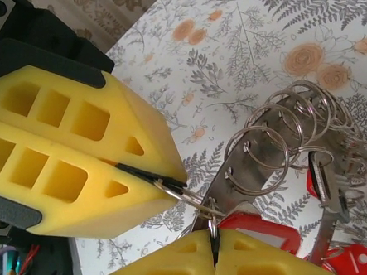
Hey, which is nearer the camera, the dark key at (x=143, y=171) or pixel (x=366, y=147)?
The dark key at (x=143, y=171).
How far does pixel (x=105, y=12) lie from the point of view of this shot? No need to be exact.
63 centimeters.
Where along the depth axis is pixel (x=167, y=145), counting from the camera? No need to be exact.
10 centimeters.
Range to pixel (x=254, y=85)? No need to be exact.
33 centimeters.
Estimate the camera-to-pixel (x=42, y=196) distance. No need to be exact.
9 centimeters.
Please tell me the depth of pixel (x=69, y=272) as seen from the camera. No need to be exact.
37 centimeters.
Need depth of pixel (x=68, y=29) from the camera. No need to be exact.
15 centimeters.
